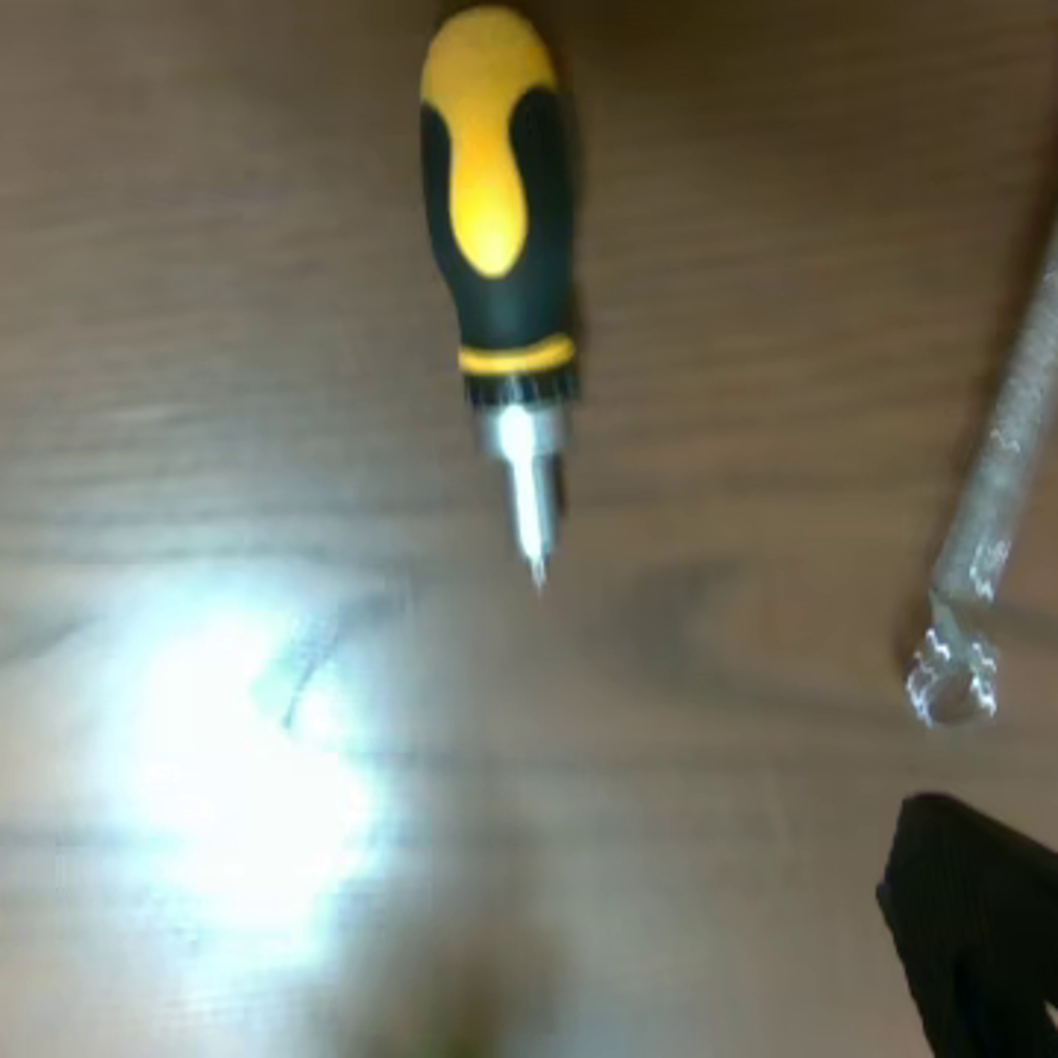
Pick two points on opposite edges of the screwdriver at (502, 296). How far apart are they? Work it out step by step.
True size ≈ 2.3 cm
Edges: (457, 301), (571, 291)
Apparent size = sqrt((571 - 457)^2 + (301 - 291)^2) = 114 px
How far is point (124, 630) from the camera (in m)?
0.234
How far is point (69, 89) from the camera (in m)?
0.200
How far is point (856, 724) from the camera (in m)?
0.241
